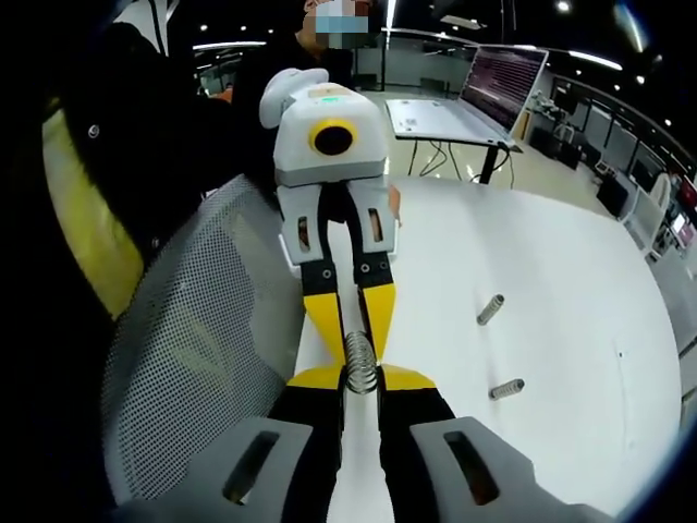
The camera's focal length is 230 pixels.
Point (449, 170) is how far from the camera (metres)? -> Close to 2.09 metres.
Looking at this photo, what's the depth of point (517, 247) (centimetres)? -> Approximately 37 centimetres.
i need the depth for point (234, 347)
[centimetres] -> Point (234, 347) sits about 21 centimetres away.
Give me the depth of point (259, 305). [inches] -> 10 inches from the camera.
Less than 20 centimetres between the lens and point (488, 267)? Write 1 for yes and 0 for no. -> 0
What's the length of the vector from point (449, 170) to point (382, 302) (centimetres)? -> The distance is about 237 centimetres.
